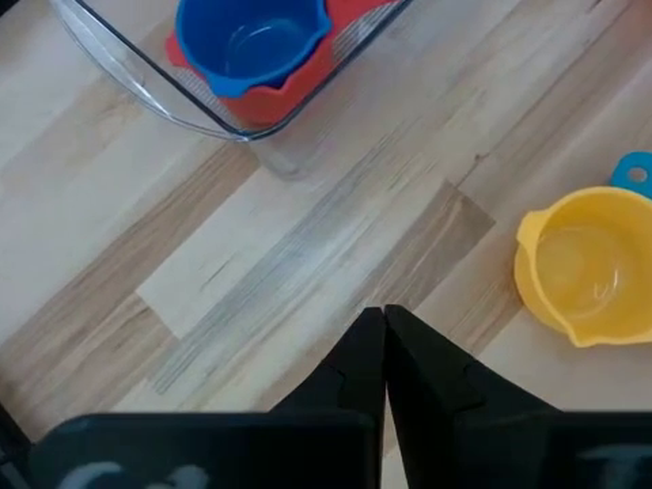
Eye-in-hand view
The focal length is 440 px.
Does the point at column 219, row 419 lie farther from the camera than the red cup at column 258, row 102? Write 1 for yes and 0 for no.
0

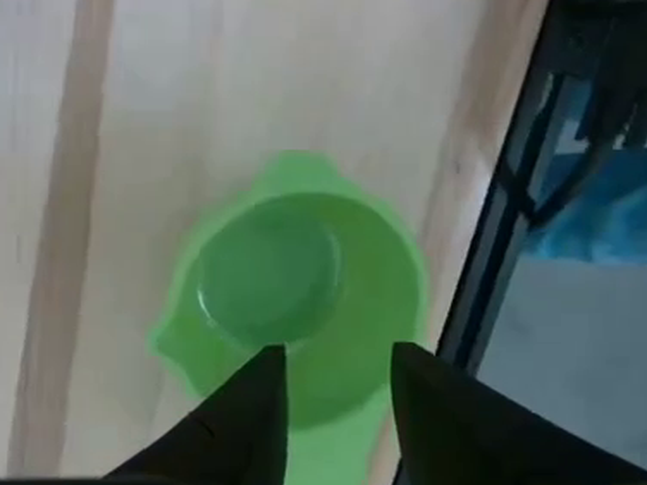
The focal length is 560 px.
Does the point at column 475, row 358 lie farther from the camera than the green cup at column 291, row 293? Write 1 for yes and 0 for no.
1

